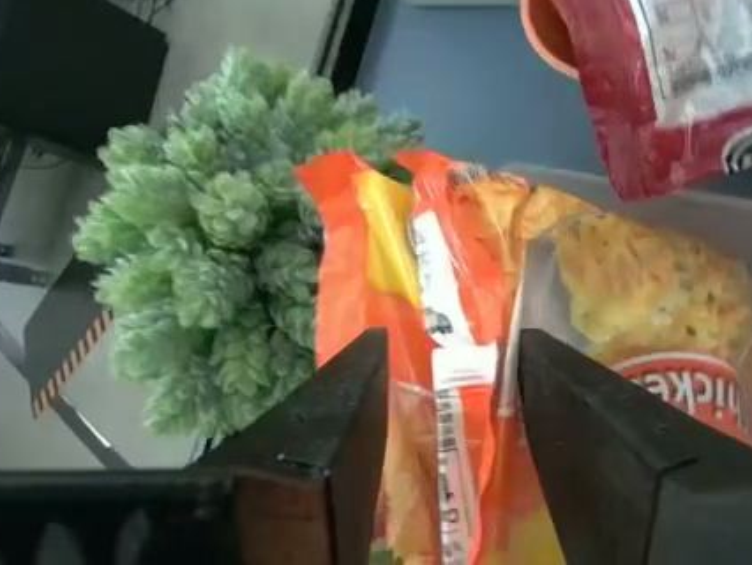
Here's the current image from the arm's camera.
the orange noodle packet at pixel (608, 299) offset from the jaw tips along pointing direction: 0.7 inches
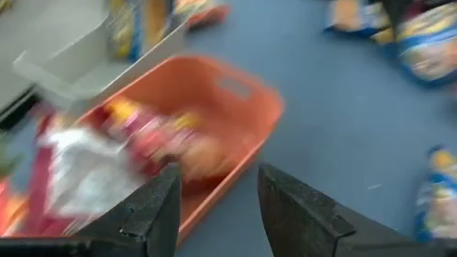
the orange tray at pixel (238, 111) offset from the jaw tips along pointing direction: 9.4 inches
